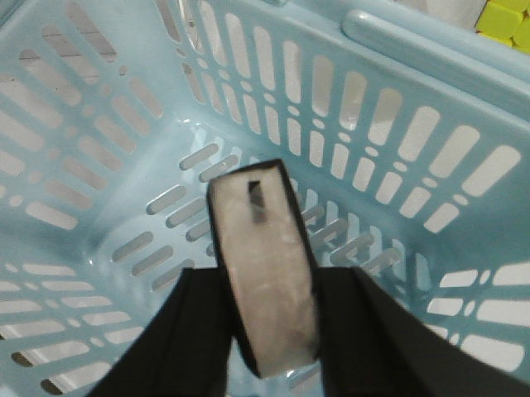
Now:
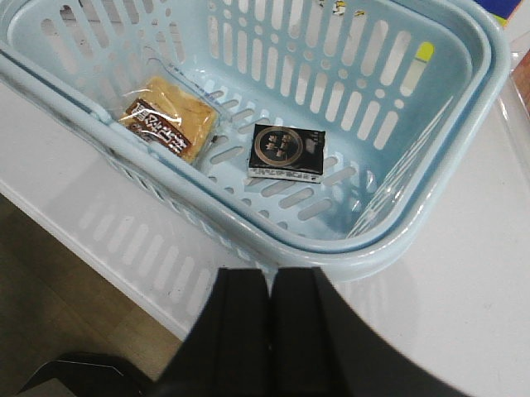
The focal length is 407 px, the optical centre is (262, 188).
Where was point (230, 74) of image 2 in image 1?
[224, 122]
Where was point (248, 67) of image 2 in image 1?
[242, 119]
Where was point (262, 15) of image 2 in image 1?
[248, 71]
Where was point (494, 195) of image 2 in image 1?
out of view
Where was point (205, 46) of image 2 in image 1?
[187, 92]
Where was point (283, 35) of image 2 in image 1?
[280, 95]
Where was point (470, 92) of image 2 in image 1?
out of view
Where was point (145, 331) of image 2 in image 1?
hidden
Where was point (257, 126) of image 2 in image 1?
hidden
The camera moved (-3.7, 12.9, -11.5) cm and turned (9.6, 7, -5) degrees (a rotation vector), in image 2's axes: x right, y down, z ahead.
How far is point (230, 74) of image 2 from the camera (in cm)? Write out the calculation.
In image 1: (224, 122)
Lens distortion: small
With the camera's turn undone = (224, 122) rotated by (-9.6, -7, 5) degrees = (177, 185)
Shift in y = 185 - 74 = 111 px
Pixels from centre = 185 - 188 = -3 px
Depth = (focal length · move down - pixels from centre · move ahead) / shift = (407 · 12.9 - (-3) · (-11.5)) / 111 = (5250.3 - 34.5) / 111 = 5215.8 / 111 = 47.0 cm
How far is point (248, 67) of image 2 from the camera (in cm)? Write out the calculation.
In image 1: (242, 119)
Lens distortion: small
With the camera's turn undone = (242, 119) rotated by (-9.6, -7, 5) degrees = (195, 184)
Shift in y = 184 - 67 = 117 px
Pixels from centre = 184 - 188 = -4 px
Depth = (focal length · move down - pixels from centre · move ahead) / shift = (407 · 12.9 - (-4) · (-11.5)) / 117 = (5250.3 - 46) / 117 = 5204.3 / 117 = 44.5 cm
